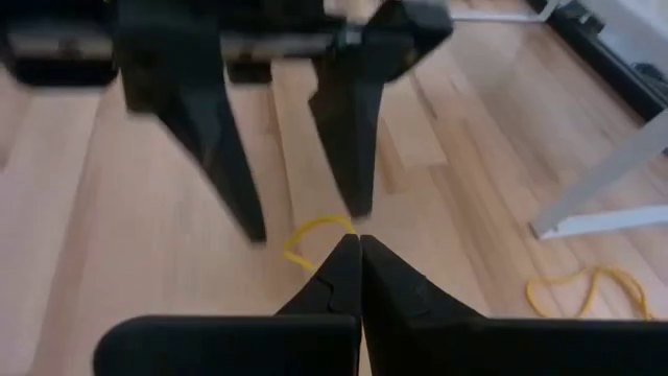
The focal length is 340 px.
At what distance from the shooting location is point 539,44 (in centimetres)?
42.3

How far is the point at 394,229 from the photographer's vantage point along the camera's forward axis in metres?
0.237

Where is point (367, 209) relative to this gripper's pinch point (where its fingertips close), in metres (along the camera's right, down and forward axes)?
(0.005, -0.011, 0.034)

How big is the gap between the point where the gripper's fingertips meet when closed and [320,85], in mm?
94

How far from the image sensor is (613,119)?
352 mm

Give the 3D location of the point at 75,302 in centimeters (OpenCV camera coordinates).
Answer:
(-13.9, 6.1, 18.3)

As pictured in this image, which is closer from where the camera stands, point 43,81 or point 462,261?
point 43,81

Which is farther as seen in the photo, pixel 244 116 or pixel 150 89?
pixel 244 116

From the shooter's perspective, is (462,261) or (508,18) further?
(508,18)

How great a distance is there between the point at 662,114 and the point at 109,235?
1.022 ft

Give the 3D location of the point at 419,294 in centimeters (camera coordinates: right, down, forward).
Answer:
(1.7, 2.0, 6.6)

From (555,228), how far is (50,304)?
1.092ft

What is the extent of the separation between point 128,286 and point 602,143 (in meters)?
0.416

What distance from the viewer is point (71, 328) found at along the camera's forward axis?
0.576ft

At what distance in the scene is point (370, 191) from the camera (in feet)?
0.470

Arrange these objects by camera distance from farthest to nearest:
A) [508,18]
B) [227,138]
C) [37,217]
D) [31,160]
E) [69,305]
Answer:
[508,18], [31,160], [37,217], [69,305], [227,138]

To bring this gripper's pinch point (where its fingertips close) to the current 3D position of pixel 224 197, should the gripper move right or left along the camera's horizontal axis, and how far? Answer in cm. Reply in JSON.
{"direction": "left", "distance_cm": 4.9}

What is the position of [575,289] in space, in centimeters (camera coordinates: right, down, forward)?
(16.8, 6.8, 23.0)

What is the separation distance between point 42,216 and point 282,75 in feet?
0.695

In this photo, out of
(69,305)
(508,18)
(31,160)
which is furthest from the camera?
(508,18)

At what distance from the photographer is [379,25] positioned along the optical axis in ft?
0.522

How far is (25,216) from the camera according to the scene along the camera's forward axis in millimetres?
206

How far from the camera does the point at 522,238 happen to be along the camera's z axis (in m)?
0.248

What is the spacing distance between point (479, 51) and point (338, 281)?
40.6 cm

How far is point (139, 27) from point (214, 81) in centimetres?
2.5

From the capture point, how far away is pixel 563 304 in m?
0.222

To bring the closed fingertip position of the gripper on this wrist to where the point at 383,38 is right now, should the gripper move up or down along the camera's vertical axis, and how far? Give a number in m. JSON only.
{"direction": "up", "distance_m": 0.082}
